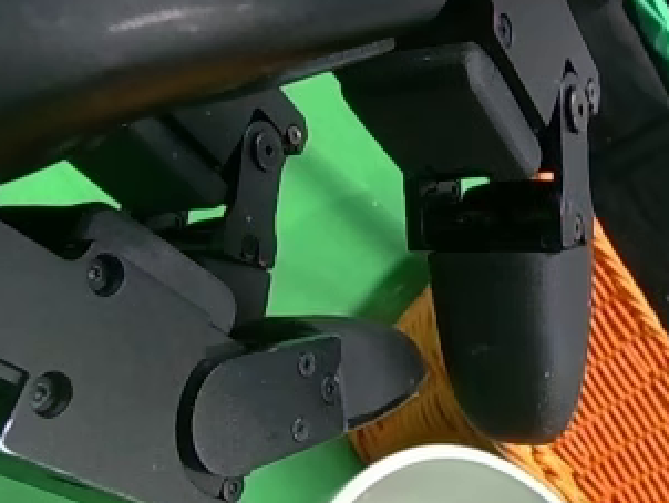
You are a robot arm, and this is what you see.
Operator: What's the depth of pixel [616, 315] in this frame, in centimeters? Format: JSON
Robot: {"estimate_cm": 43.4}
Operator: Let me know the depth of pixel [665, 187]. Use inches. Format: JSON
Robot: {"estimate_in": 31.9}
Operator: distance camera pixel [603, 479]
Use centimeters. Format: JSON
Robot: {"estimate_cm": 45.7}
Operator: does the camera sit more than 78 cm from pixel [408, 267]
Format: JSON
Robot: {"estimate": false}
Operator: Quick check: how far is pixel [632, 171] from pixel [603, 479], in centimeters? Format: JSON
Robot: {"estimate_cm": 42.9}
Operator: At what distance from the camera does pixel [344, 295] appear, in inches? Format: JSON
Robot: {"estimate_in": 15.4}
